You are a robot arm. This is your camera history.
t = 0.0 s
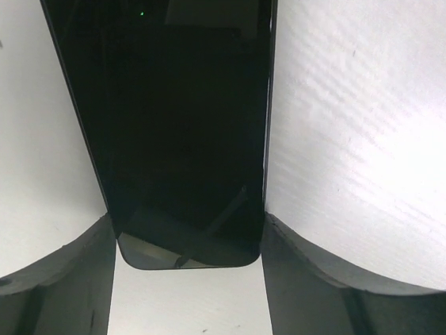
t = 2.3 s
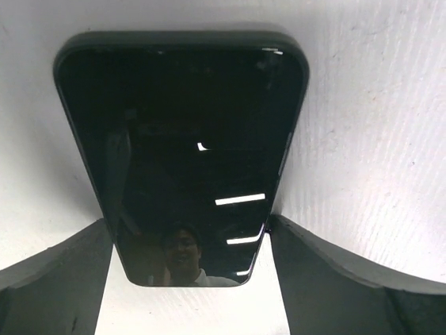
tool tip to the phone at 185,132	6.0 centimetres.
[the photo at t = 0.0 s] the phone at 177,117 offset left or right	Left: 0.5 centimetres.
